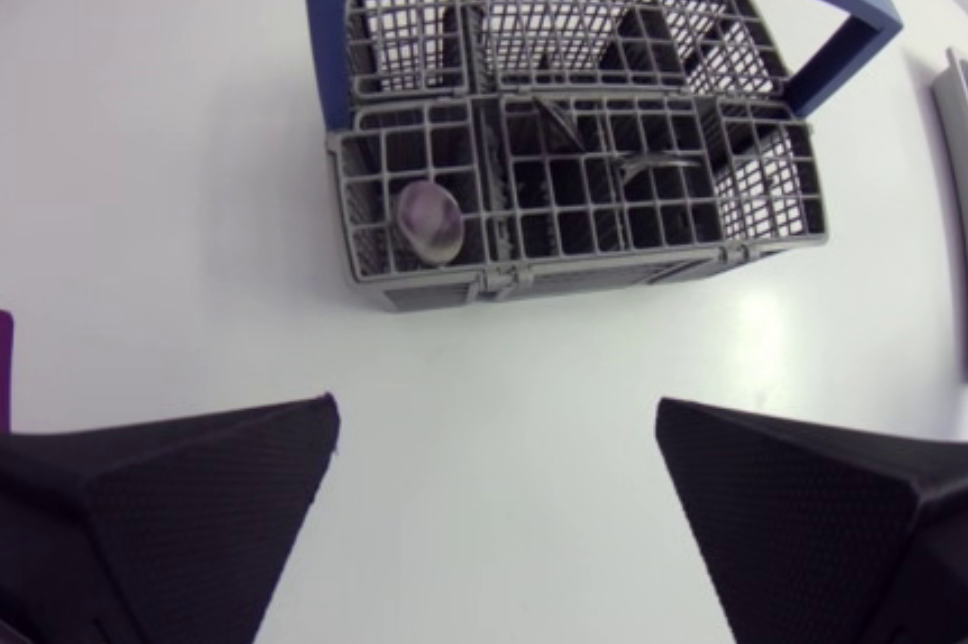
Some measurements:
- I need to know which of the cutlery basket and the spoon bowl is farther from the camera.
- The cutlery basket
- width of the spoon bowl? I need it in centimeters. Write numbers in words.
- Three centimetres
